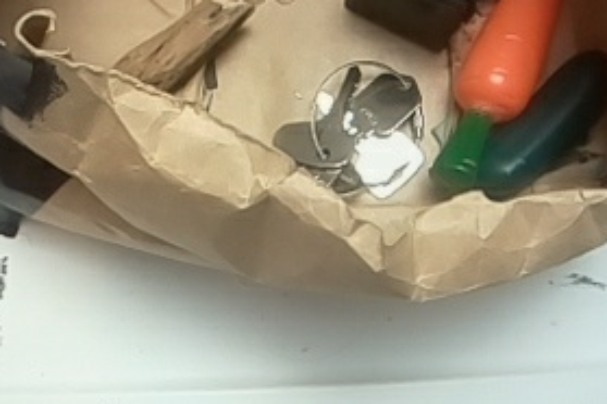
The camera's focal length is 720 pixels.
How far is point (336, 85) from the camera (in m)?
0.300
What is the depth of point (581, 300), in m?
0.290
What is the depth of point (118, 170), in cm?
19.2
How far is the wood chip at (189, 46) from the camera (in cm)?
28.0
